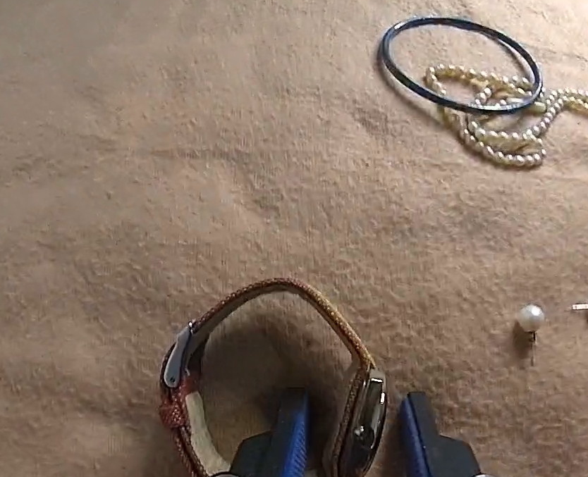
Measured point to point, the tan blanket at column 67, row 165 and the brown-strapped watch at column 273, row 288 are 9.7 centimetres apart.
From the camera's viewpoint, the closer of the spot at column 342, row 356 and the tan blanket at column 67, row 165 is the spot at column 342, row 356.
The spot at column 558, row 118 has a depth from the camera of 15.5 centimetres.
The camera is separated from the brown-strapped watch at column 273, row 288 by 11.7 centimetres.
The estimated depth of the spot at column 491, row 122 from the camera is 15.3 centimetres.
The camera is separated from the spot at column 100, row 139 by 15.2 centimetres.
